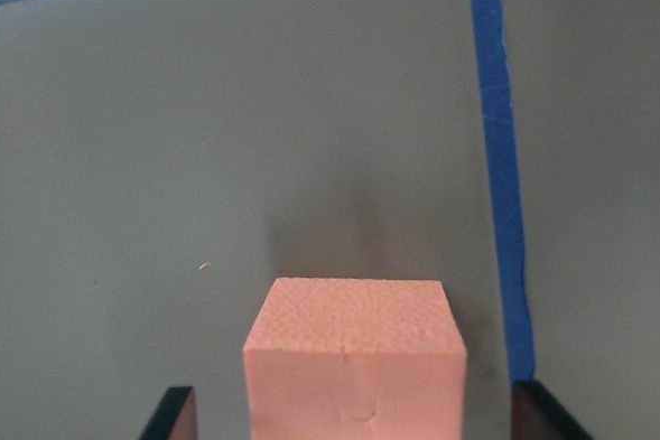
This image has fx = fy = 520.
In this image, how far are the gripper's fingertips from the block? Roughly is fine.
around 4 centimetres
